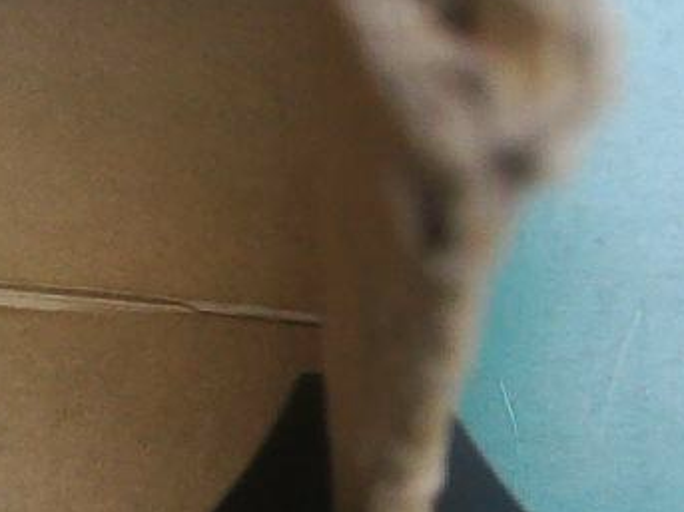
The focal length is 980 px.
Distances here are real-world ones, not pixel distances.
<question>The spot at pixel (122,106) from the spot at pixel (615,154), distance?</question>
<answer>~107 mm</answer>
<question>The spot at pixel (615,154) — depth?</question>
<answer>~216 mm</answer>
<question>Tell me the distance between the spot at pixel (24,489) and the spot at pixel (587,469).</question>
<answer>~125 mm</answer>
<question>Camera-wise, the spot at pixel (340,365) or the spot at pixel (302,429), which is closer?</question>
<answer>The spot at pixel (302,429)</answer>
